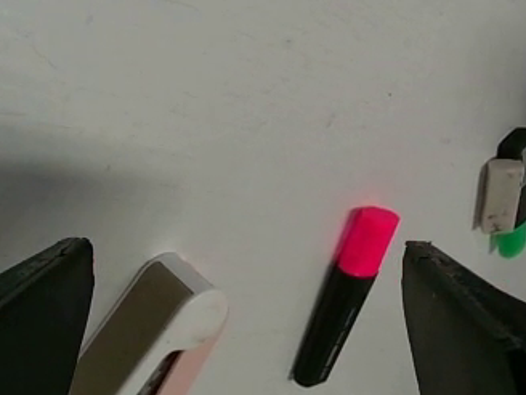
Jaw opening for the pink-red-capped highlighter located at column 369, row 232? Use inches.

approx. 0.9 in

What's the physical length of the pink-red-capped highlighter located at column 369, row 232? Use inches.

approx. 4.2 in

